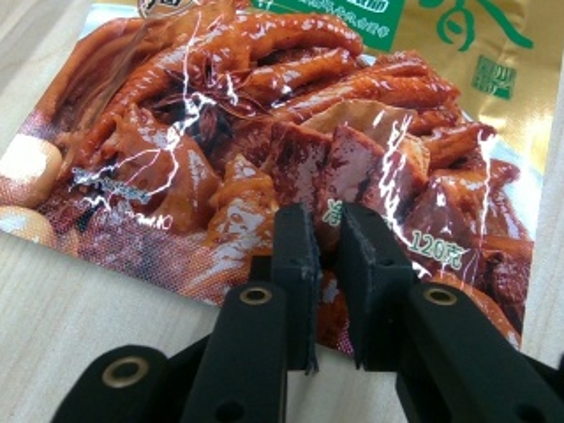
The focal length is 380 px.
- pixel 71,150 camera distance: 0.12 m.
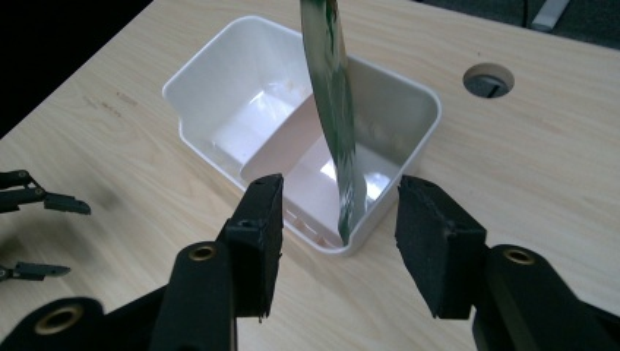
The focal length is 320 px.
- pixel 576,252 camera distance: 0.25 m.
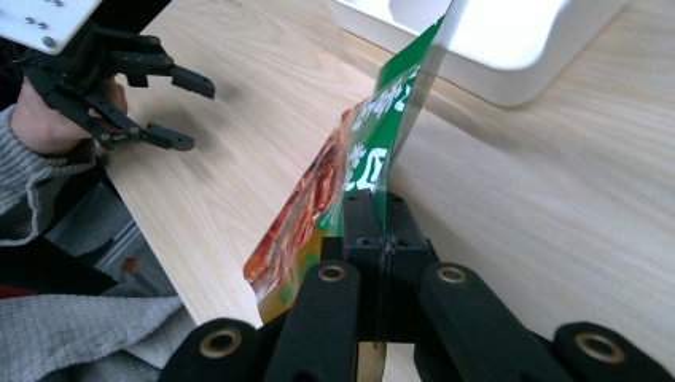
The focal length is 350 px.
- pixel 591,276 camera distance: 0.19 m.
